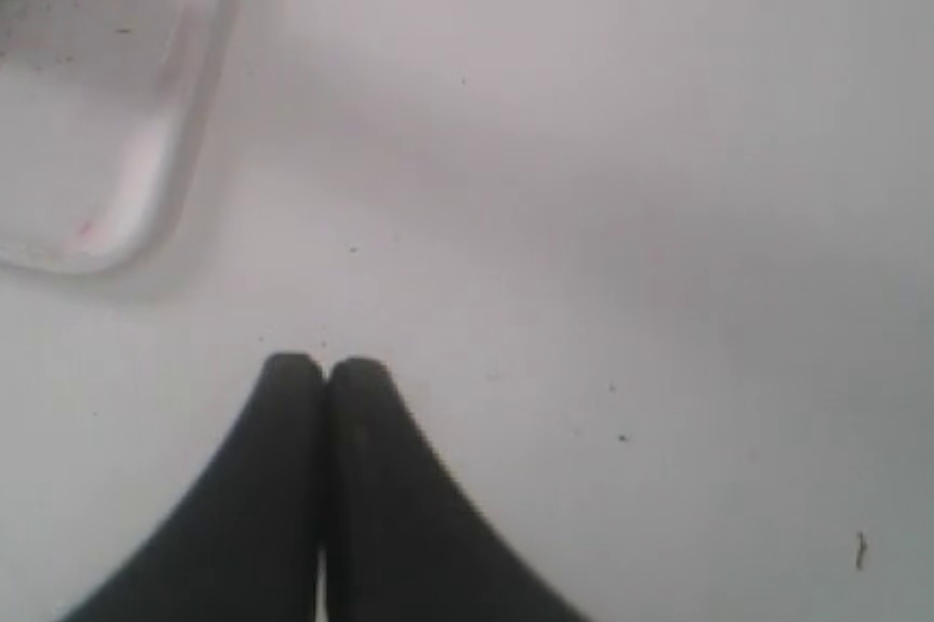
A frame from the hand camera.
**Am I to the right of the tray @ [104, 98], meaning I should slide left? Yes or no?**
yes

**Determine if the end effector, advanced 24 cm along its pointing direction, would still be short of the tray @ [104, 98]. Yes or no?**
yes

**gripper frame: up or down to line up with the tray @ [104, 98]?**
down

